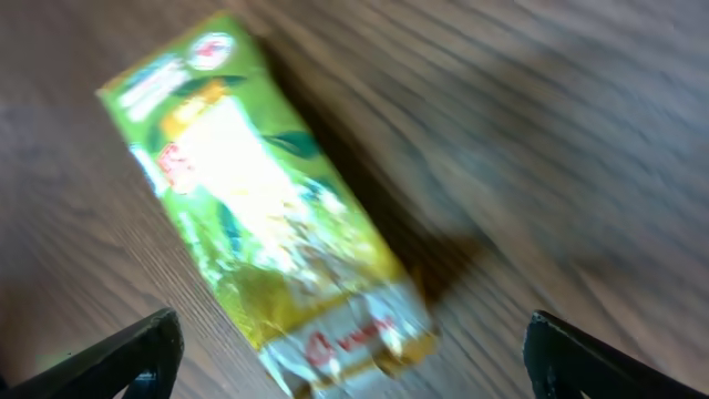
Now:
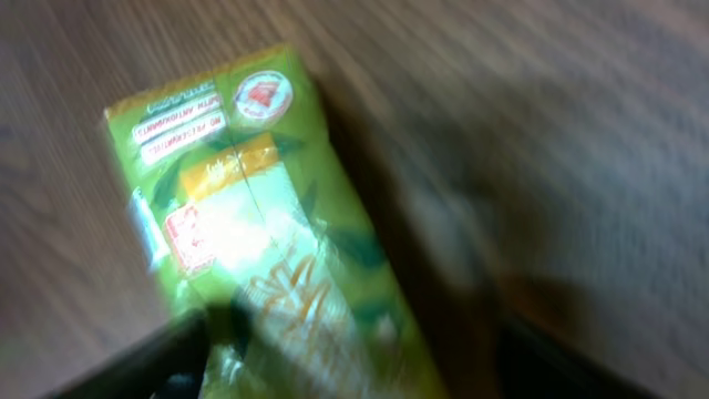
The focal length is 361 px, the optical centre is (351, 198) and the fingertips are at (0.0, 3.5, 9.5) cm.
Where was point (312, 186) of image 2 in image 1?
[259, 108]
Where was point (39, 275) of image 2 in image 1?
[88, 261]
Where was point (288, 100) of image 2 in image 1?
[230, 50]
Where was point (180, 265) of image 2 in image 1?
[178, 193]
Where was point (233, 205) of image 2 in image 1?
[203, 134]
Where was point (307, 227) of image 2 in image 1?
[260, 137]
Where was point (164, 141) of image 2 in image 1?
[144, 102]
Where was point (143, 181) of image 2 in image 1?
[137, 135]
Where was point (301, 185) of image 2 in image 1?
[250, 108]
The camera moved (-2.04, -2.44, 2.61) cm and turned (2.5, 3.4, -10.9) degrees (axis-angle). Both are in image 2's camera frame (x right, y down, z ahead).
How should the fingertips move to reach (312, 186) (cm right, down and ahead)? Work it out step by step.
Same point in image 1: (259, 108)
Lens distortion: small
Corrected for the turn = (259, 108) rotated by (-2.5, -3.4, 10.9) degrees = (255, 105)
Shift in y = 105 - 186 = -81 px
Pixels from centre = 105 - 198 = -93 px
Depth = (focal length × move down - pixels from centre × move ahead) / shift = (361 × (-2.44) - (-93) × 2.61) / (-81) = (-880.84 - (-242.73)) / (-81) = -638.11 / (-81) = 7.9 cm
Right of the camera = (x - centre x) × depth / focal length = (312 - 351) × 7.9 / 361 = -0.9 cm
Down from the camera = (y - centre y) × depth / focal length = (186 - 198) × 7.9 / 361 = -0.3 cm
Offset = (right, down, depth) - fingertips = (-0.9, -0.3, 7.9) - (0.0, 3.5, 9.5) = (-0.9, -3.8, -1.6) cm
Is that point where the fingertips would close? no
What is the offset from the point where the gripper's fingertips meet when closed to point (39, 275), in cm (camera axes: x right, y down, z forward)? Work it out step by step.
Same point in image 1: (88, 261)
Lens distortion: small
Corrected for the turn = (88, 261) rotated by (-2.5, -3.4, 10.9) degrees = (43, 225)
Shift in y = 225 - 275 = -50 px
Pixels from centre = 225 - 198 = 27 px
Depth = (focal length × move down - pixels from centre × move ahead) / shift = (361 × (-2.44) - 27 × 2.61) / (-50) = (-880.84 - 70.47) / (-50) = -951.31 / (-50) = 19.0 cm
Right of the camera ≈ -16.7 cm
Down from the camera ≈ 4.1 cm
Offset = (right, down, depth) - fingertips = (-16.7, 4.1, 19.0) - (0.0, 3.5, 9.5) = (-16.7, 0.6, 9.5) cm
Is that point where the fingertips would close? no
